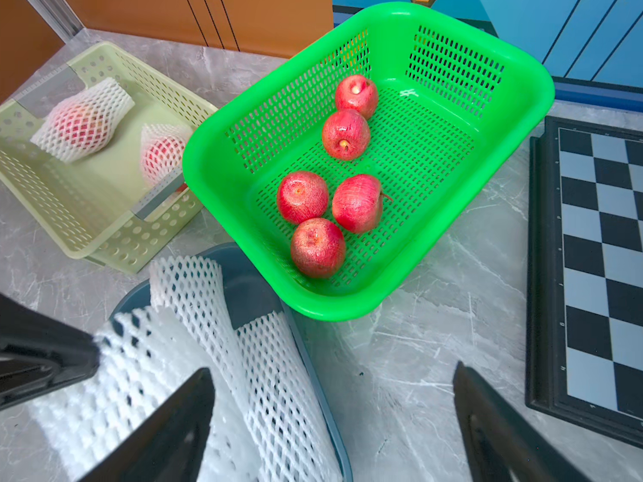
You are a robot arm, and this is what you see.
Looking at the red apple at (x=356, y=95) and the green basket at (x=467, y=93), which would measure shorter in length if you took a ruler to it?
the red apple
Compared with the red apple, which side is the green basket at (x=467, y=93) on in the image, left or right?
right
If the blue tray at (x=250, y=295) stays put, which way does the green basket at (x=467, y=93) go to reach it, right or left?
left
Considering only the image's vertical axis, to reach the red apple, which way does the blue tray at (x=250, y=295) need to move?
up
